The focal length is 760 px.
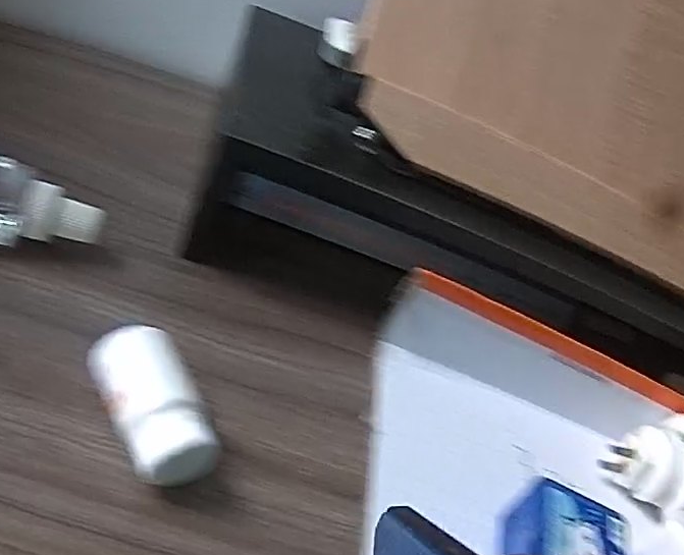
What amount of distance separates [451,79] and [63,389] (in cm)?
25.1

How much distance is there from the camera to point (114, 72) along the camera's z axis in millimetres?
502

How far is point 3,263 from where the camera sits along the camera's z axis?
327mm

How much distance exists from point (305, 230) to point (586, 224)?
162mm

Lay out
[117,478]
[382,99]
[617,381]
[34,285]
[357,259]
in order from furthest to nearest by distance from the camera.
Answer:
[357,259], [617,381], [382,99], [34,285], [117,478]

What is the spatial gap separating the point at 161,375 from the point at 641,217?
0.29 metres

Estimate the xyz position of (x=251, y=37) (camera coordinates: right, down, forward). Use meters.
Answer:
(-0.050, -0.146, 0.445)

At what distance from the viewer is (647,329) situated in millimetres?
417

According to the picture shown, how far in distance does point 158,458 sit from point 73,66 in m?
0.33

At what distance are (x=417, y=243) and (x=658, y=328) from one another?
0.494 ft

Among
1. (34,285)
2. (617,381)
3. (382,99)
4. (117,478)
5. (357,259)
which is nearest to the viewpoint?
(117,478)

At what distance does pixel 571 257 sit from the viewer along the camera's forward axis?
0.41 meters

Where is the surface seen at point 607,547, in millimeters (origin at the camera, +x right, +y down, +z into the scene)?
(126, 117, 318)

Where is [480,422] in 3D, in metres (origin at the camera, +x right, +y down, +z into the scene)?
(0.074, 0.073, 0.390)

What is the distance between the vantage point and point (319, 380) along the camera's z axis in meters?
0.36

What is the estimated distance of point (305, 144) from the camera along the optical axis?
1.200 ft

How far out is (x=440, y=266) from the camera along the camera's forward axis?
1.473ft

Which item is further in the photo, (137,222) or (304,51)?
(304,51)

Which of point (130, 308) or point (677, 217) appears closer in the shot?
point (130, 308)

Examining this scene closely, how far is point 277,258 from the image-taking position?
1.378ft

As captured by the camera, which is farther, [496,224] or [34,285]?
[496,224]

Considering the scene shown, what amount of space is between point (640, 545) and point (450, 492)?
4.95 inches

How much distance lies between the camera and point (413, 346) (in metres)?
0.40
